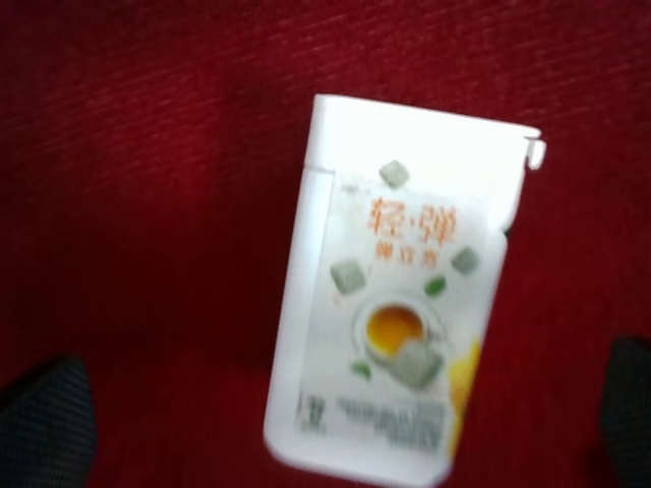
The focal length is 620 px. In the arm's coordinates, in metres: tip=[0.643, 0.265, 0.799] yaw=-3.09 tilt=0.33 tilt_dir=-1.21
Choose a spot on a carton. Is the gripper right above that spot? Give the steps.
Carton: pixel (397, 295)
Going straight down, the gripper lands at: (349, 379)
Gap right in the picture: about 0.010 m
Gap up in the picture: about 0.018 m
Picture right, in the arm's axes = (cos(yaw), sin(yaw)) = (cos(-3.09), sin(-3.09)) = (-0.999, -0.052)
Picture up, in the arm's axes = (-sin(yaw), cos(yaw)) = (0.052, -0.999)
Move = gap right * picture right + gap up * picture up = 0.010 * (-0.999, -0.052) + 0.018 * (0.052, -0.999) = (-0.009, -0.019) m
Target = tip + move = (0.643, 0.265) + (-0.009, -0.019) = (0.634, 0.246) m
Distance to move = sqrt((-0.009)^2 + (-0.019)^2) = 0.021 m
Lined up (within 0.02 m)? 0.021 >= 0.02, so no
